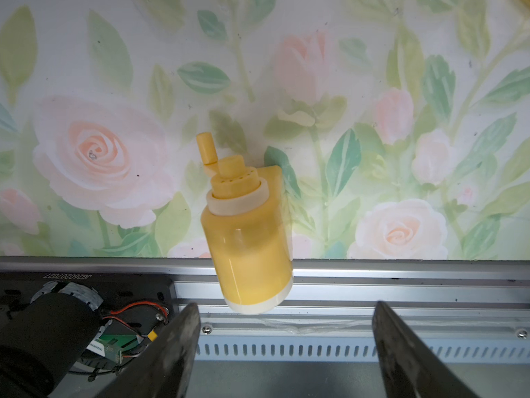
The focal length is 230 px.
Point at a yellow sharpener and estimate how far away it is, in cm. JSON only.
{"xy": [242, 224], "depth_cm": 11.8}
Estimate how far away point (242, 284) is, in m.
0.126
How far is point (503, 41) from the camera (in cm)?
16.4
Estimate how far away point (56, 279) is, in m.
0.223
